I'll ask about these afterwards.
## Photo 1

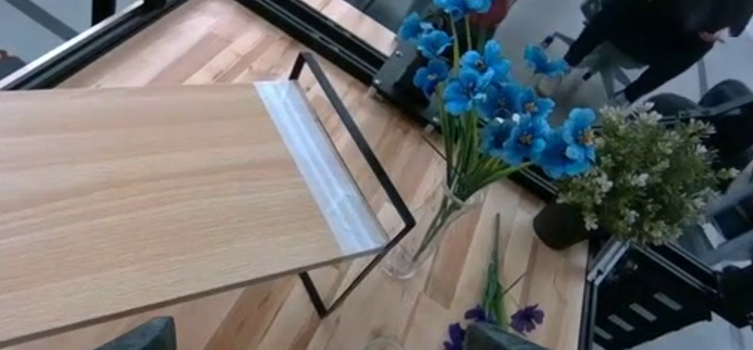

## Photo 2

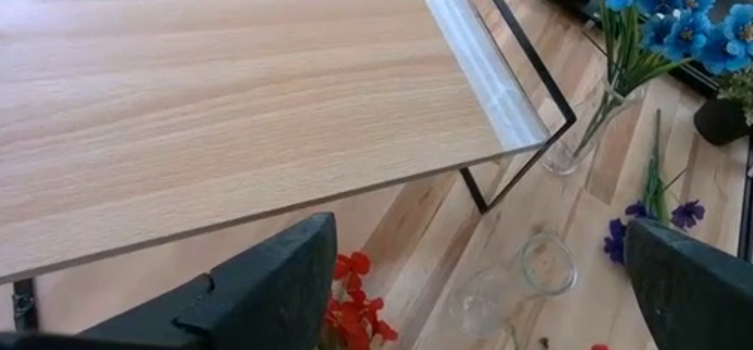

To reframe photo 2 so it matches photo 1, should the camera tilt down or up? up
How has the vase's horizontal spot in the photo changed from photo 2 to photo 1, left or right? left
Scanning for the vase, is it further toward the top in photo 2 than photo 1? yes
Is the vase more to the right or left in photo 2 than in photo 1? right
